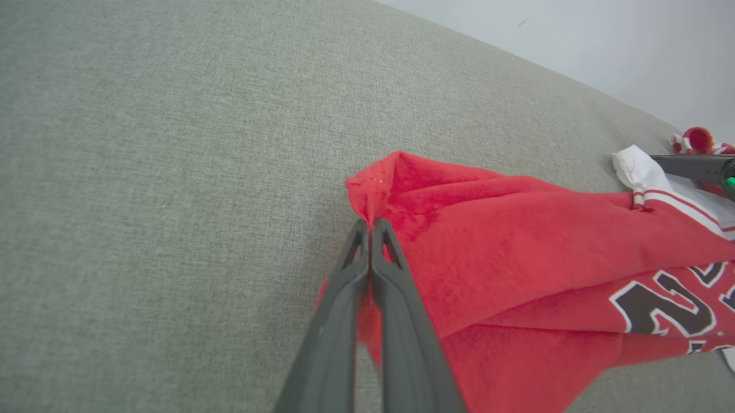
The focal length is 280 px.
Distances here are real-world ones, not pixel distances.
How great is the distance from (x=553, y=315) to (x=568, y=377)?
2.9cm

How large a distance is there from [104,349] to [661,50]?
92.1 cm

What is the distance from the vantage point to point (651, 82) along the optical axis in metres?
0.60

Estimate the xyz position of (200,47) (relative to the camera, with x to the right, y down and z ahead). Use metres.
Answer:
(-0.100, -0.092, 0.166)

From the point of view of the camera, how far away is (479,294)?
12.1 centimetres

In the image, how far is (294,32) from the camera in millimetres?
203

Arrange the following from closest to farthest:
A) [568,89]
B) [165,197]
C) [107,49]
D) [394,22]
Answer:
[165,197]
[107,49]
[394,22]
[568,89]

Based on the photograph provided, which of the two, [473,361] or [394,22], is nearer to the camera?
[473,361]

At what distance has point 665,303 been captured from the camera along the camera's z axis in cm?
13.8

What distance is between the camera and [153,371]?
9.4 cm

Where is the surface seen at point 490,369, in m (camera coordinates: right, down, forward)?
(0.056, 0.076, 0.120)

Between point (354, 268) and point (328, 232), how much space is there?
5.8cm

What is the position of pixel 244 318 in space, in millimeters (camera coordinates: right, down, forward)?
(-47, 48, 108)

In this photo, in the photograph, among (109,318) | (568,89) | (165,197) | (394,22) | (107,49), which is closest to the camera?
(109,318)

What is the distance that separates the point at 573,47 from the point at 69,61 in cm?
74.1

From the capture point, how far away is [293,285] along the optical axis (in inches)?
4.64

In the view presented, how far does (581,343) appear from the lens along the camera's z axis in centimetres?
13.3

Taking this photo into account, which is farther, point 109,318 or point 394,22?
point 394,22

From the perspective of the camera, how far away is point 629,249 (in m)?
0.15

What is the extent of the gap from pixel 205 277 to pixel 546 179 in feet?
0.73

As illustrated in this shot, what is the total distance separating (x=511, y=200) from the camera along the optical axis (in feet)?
0.48

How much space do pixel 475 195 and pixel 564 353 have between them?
0.288ft

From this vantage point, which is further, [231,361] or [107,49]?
[107,49]
